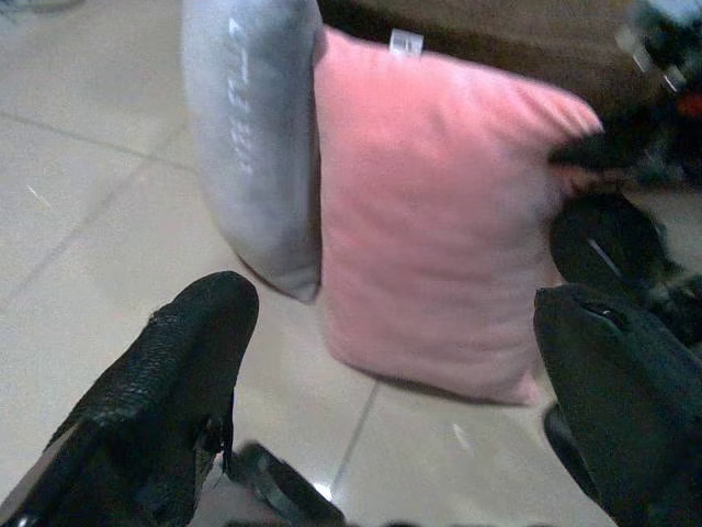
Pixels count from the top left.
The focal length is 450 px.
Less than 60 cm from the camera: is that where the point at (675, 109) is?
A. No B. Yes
B
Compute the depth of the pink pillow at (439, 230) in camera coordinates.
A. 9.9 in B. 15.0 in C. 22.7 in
B
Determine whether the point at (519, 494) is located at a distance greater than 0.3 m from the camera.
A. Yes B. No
A
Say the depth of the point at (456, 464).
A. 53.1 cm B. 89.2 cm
A
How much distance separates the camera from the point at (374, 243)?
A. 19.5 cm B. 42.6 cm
B
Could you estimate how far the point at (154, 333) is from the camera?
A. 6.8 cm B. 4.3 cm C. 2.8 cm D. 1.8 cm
A
